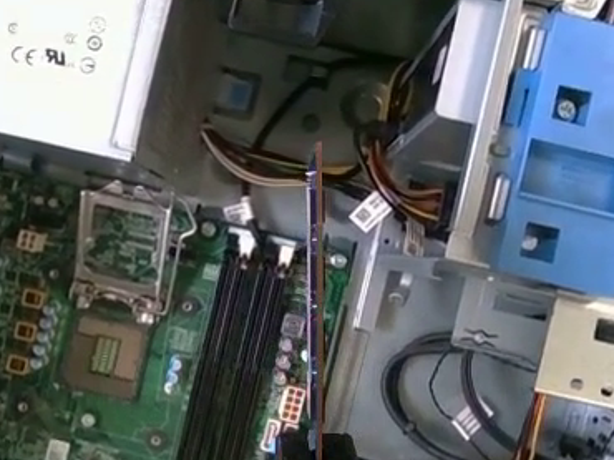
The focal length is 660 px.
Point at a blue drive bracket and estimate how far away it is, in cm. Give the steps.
Position in the image: (576, 137)
Opposite edges: (543, 283), (604, 23)
Span in pixels = √((604 - 543)² + (283 - 23)²) = 267 px
Physical span ≈ 8.2 cm
Distance = focal length × physical span / span in pixels = 660 × 8.2 / 267 = 20.3 cm
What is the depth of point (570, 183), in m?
0.205
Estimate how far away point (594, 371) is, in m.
0.208
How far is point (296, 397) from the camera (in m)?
0.346
